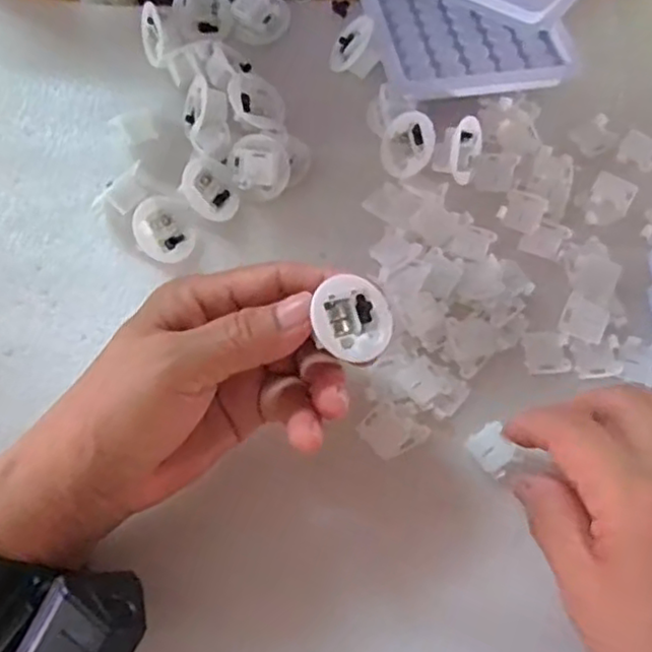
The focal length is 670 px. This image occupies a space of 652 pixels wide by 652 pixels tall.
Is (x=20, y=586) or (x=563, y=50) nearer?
(x=20, y=586)

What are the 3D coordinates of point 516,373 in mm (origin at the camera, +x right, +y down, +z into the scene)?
(88, 22, 308)

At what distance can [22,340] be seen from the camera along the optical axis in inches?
12.84

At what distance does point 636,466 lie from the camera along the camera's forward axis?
22.5cm

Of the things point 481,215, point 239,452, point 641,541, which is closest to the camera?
point 641,541

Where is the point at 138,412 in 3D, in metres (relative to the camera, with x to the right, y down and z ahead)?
(-0.066, 0.030, 0.234)

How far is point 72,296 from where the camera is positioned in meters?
0.336

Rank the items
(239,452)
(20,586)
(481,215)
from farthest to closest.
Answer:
(481,215)
(239,452)
(20,586)

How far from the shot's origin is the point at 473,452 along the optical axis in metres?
0.296

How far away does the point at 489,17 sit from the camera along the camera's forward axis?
35.8cm

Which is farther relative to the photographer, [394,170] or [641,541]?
[394,170]

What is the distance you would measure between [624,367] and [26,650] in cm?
27.0

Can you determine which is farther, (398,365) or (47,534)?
(398,365)

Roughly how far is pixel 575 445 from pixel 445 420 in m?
0.071

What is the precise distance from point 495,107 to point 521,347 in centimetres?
12.9

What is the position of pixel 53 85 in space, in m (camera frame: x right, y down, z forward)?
(-0.152, -0.134, 0.372)

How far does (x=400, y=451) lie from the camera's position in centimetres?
30.0

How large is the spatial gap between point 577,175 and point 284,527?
22.6 centimetres

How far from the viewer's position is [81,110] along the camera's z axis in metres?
0.369

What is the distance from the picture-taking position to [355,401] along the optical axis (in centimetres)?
30.6

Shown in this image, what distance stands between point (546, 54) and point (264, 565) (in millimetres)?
287

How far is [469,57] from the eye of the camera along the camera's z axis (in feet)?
1.123

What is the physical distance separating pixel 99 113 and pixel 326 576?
0.884ft
